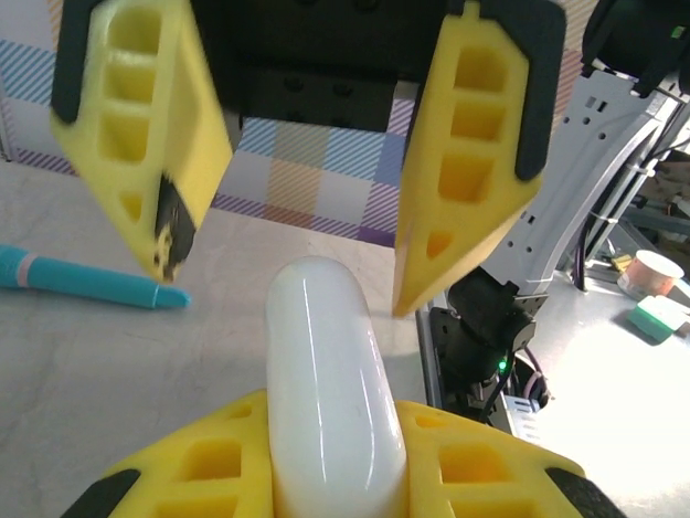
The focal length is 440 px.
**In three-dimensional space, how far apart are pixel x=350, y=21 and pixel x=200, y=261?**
0.503 meters

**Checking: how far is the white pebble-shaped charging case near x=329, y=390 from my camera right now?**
0.065 meters

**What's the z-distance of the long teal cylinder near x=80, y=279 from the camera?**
0.460 meters

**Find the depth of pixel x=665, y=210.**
1.169 meters

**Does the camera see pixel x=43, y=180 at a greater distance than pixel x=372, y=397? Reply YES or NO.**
YES

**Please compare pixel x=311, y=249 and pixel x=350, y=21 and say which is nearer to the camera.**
pixel x=350, y=21

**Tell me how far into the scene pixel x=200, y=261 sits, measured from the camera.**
0.578 meters

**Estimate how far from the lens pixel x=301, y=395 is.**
0.065 meters

